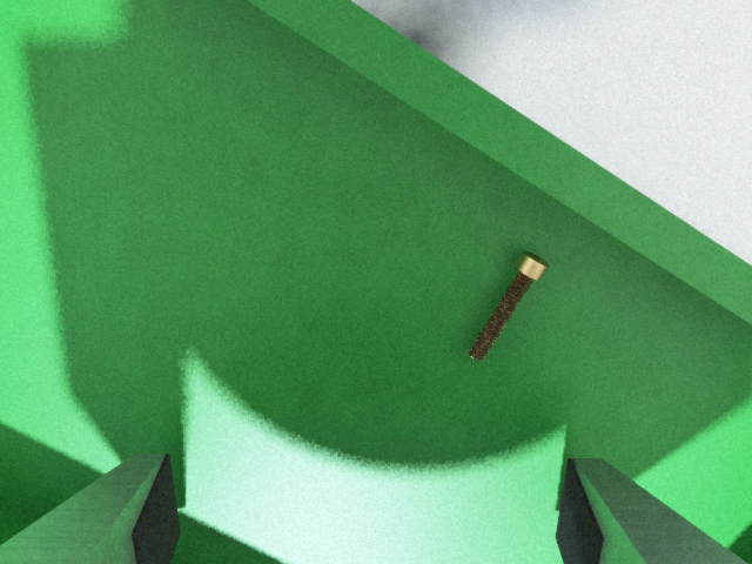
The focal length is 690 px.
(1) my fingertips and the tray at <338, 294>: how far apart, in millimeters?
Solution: 36
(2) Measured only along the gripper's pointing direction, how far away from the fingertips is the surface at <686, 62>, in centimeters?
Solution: 1.5
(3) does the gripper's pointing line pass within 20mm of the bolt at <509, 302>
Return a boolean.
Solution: false
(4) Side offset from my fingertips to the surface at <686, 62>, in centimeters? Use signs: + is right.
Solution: +4.8
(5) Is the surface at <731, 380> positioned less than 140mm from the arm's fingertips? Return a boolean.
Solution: true
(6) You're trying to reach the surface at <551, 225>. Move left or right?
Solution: right
